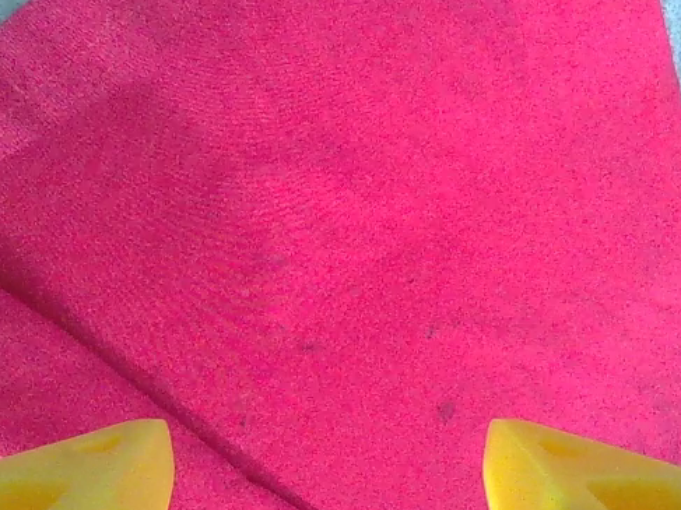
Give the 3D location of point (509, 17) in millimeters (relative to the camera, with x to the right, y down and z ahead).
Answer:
(55, -77, 178)

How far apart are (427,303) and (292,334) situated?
0.054 metres

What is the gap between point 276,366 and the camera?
0.600 ft

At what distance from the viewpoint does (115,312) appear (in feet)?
0.494

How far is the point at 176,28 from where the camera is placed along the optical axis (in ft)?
0.436

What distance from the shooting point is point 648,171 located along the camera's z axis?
238mm

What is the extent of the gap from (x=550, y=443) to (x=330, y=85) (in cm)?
11.3

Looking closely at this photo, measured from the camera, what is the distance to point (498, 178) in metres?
0.200

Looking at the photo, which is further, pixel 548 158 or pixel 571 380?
pixel 571 380

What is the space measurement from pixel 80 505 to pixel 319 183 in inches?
4.64

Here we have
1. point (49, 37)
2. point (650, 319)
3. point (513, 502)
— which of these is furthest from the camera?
point (650, 319)

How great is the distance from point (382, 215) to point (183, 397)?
0.281 ft

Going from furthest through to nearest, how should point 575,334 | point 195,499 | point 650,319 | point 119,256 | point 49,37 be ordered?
point 650,319 > point 575,334 > point 195,499 > point 119,256 > point 49,37

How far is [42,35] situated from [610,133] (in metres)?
0.201

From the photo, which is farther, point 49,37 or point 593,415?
point 593,415

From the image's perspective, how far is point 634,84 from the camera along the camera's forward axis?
216 mm

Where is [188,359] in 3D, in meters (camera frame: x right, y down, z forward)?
(-0.047, 0.032, 0.166)

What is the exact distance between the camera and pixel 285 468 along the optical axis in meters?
0.200

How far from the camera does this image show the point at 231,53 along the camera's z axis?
141 mm

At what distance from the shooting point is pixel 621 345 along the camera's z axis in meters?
0.276

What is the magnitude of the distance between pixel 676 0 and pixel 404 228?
140mm

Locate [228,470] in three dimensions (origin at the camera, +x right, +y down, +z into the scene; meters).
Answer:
(-0.038, 0.072, 0.183)
